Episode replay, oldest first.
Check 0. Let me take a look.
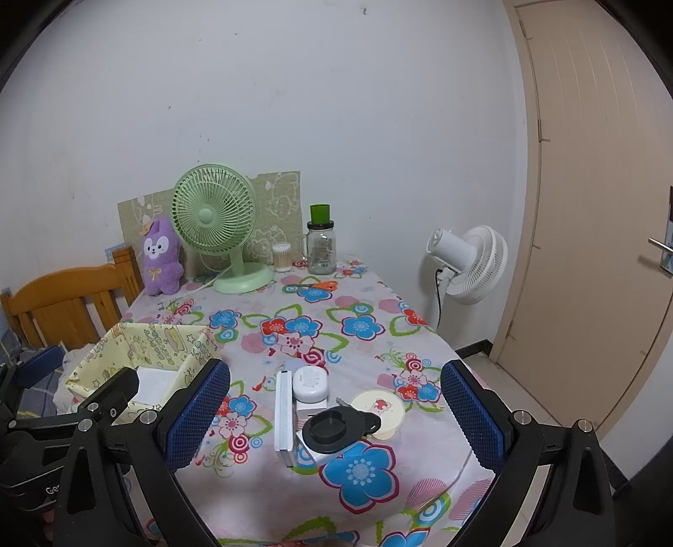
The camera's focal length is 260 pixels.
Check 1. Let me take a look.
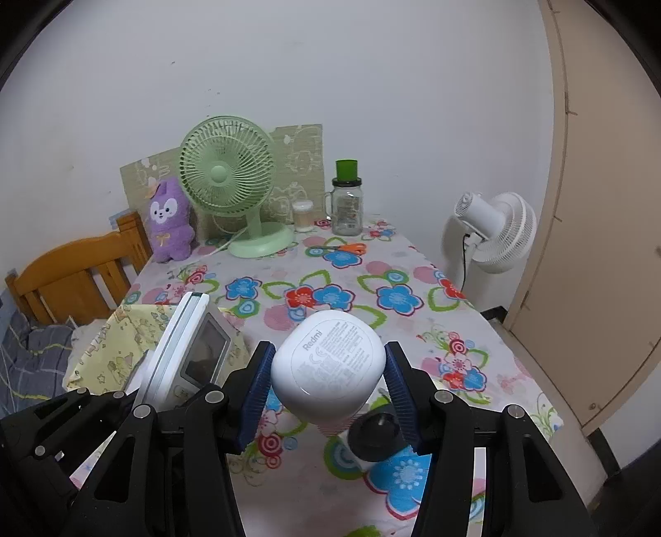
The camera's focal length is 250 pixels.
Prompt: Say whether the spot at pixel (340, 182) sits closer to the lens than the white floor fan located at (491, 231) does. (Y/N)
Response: Y

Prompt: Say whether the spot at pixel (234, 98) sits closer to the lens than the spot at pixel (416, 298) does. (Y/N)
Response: N

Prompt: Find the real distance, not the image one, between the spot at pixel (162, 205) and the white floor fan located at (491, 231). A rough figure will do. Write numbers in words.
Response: nine hundred forty-six millimetres

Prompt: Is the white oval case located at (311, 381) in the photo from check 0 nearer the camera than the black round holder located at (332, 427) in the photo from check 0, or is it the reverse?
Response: the black round holder

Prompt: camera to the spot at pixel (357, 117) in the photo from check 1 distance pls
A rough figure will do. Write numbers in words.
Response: five hundred eighty-eight millimetres

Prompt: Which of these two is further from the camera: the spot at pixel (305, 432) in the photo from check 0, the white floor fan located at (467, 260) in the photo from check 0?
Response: the white floor fan located at (467, 260) in the photo from check 0

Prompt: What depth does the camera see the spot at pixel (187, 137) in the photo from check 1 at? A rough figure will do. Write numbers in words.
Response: three hundred seventy-five millimetres

